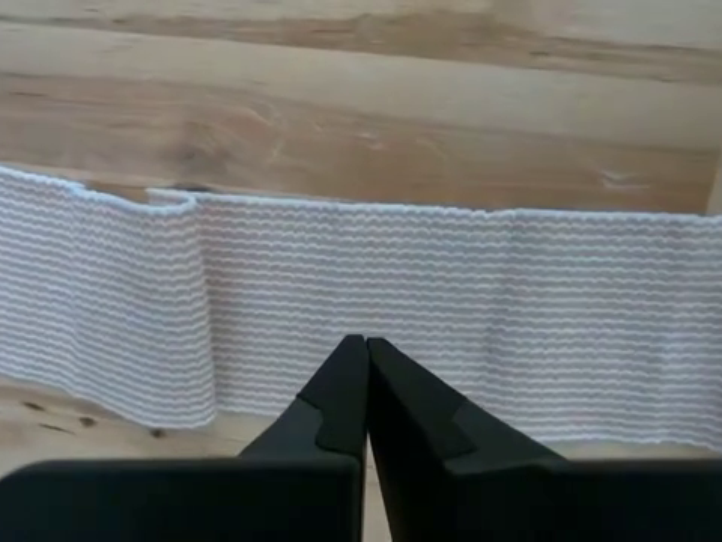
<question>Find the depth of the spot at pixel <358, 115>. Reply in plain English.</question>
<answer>It's about 150 mm away.</answer>
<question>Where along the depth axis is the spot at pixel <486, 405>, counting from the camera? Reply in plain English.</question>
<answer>It's about 165 mm away.</answer>
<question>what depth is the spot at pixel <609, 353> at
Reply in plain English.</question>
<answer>I'd estimate 162 mm.</answer>
